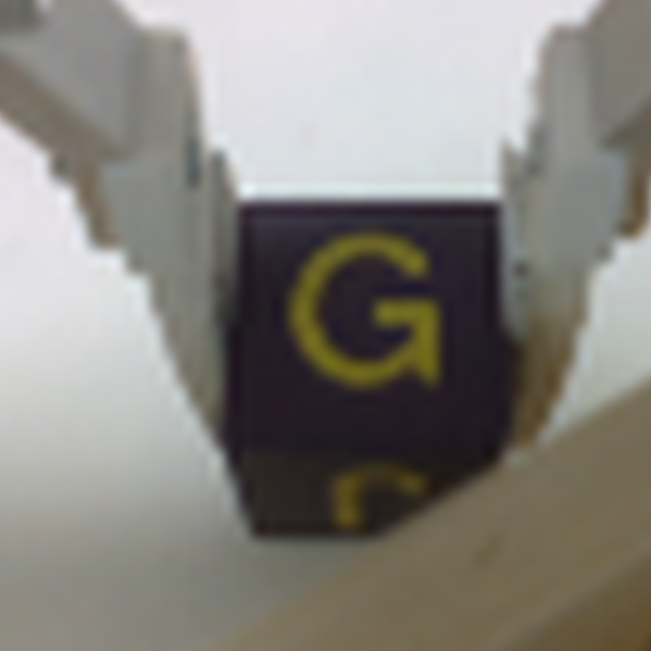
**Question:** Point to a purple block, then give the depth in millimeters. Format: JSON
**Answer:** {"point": [369, 381], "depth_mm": 176}

